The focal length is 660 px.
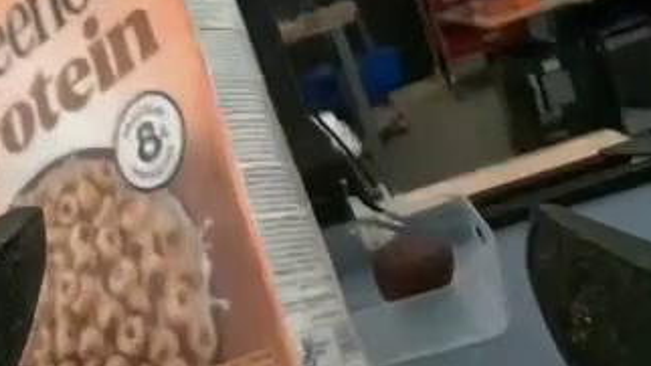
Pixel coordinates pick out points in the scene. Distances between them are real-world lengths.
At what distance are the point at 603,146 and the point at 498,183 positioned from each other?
0.403ft

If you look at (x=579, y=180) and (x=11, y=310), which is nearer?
(x=11, y=310)

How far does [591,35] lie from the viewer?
2.887 m

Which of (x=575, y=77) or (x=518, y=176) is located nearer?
(x=518, y=176)

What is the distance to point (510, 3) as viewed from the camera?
300.5 centimetres

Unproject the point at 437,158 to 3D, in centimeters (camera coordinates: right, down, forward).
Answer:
(56.4, -13.6, 355.3)

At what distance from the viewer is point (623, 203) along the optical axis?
2.344 feet

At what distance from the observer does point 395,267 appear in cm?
61.7

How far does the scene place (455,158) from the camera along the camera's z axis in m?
3.464

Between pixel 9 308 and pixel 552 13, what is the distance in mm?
3248

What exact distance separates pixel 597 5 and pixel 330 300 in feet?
10.280

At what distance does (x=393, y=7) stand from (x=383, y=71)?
1.536 ft

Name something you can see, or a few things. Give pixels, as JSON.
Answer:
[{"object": "box", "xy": [116, 156]}]

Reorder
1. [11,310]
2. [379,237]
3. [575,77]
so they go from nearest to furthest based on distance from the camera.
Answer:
1. [11,310]
2. [379,237]
3. [575,77]

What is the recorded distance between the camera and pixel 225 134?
0.814 feet

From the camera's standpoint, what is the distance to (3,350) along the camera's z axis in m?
0.087

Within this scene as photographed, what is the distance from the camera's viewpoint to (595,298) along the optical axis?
0.319ft

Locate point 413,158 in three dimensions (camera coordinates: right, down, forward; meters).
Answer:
(0.455, -0.140, 3.670)
